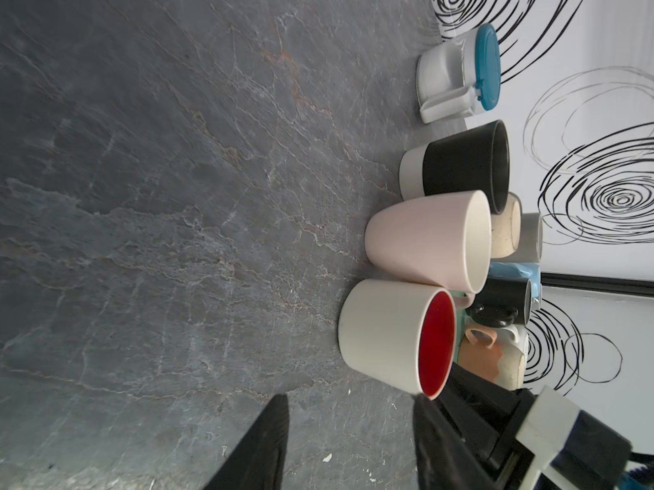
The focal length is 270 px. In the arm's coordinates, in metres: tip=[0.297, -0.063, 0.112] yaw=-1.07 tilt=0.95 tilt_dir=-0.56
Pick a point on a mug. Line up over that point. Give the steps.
Mug: at (396, 322)
Where the gripper would land: (206, 335)
Offset right in the picture ≈ 0.116 m
Offset up in the picture ≈ -0.009 m, ignoring height (the point only appears above the landing spot because of the viewpoint)
Picture right, in the arm's axes = (cos(yaw), sin(yaw)) = (cos(-1.07), sin(-1.07)) = (0.480, -0.877)
Picture up, in the arm's axes = (-sin(yaw), cos(yaw)) = (0.877, 0.480)
Move = offset right × picture right + offset up × picture up = 0.116 × (0.480, -0.877) + (-0.009) × (0.877, 0.480) = (0.048, -0.106) m
New position = tip + move = (0.297, -0.063) + (0.048, -0.106) = (0.345, -0.169) m
Distance to move = √(0.048² + (-0.106)²) = 0.116 m
Lined up before the move (within 0.02 m)? 0.116 ≥ 0.02, so no
